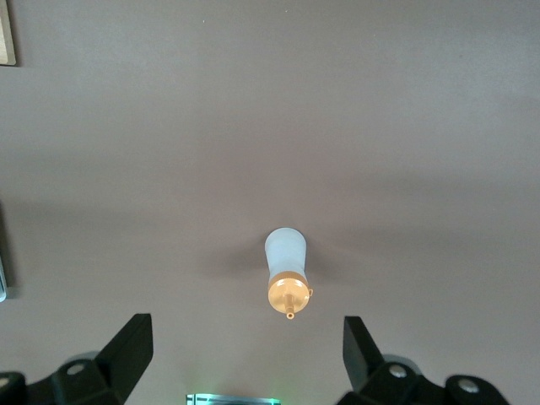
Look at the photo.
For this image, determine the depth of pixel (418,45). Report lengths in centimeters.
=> 47.0 cm.
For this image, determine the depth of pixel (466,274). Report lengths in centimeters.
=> 58.0 cm.
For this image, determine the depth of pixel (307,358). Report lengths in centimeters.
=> 63.9 cm.
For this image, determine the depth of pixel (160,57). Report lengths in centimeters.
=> 47.8 cm.
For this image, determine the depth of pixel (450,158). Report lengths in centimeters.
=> 51.8 cm.
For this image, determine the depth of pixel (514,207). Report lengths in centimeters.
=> 54.2 cm.
